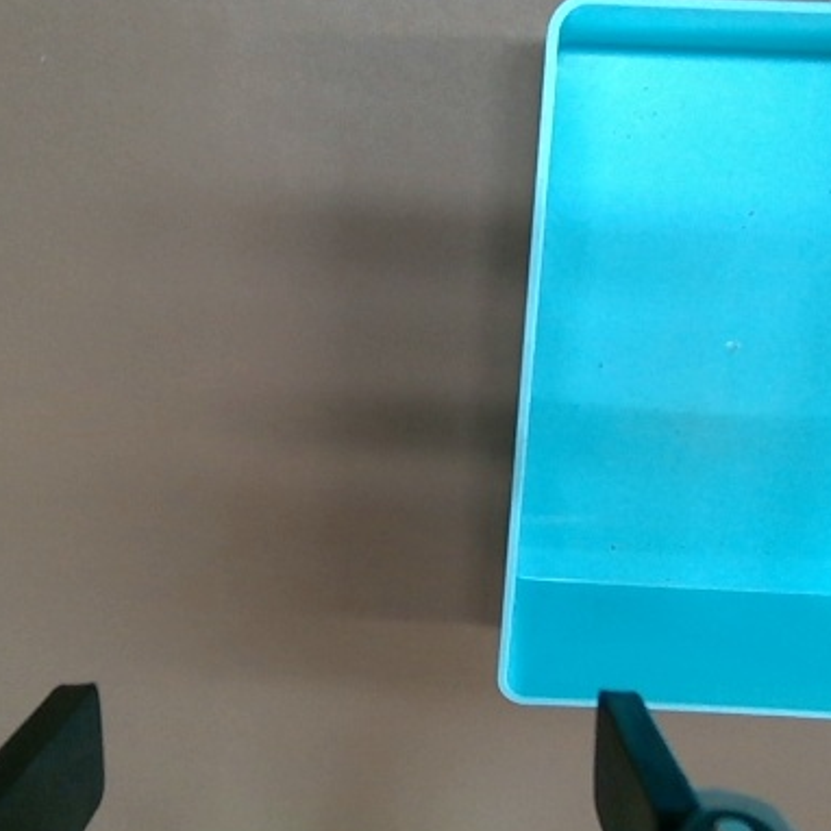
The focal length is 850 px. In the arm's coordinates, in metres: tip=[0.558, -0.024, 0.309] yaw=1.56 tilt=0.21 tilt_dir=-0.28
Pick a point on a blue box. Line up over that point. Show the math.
Blue box: at (814, 342)
Where the gripper would land: (419, 335)
Gap right in the picture ≈ 0.213 m
Gap up in the picture ≈ -0.003 m
Picture right, in the arm's axes = (cos(yaw), sin(yaw)) = (cos(1.56), sin(1.56)) = (0.011, 1.000)
Picture up, in the arm's axes = (-sin(yaw), cos(yaw)) = (-1.000, 0.011)
Move = gap right × picture right + gap up × picture up = 0.213 × (0.011, 1.000) + (-0.003) × (-1.000, 0.011) = (0.005, 0.213) m
Goal = tip + move = (0.558, -0.024) + (0.005, 0.213) = (0.563, 0.189) m
Length of the move = √(0.005² + 0.213²) = 0.213 m
Already lined up (within 0.02 m)? 0.213 ≥ 0.02, so no
